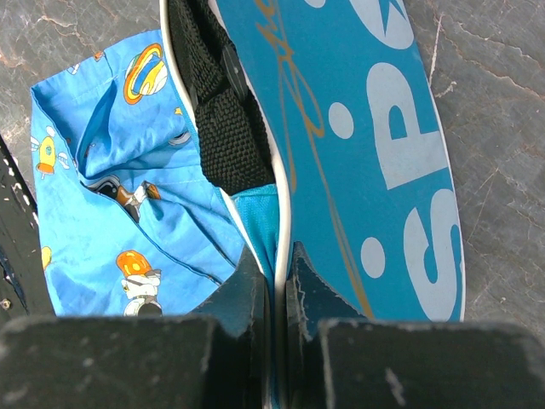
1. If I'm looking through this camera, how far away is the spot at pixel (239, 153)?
9.7 cm or so.
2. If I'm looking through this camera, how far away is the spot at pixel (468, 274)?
28.8 cm or so.
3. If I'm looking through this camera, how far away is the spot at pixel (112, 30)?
35.2 cm or so.
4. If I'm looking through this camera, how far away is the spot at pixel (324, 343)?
3.3 cm or so.
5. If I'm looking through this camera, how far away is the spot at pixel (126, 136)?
31.8 cm or so.
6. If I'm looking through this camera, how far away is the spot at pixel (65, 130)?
36.3 cm or so.
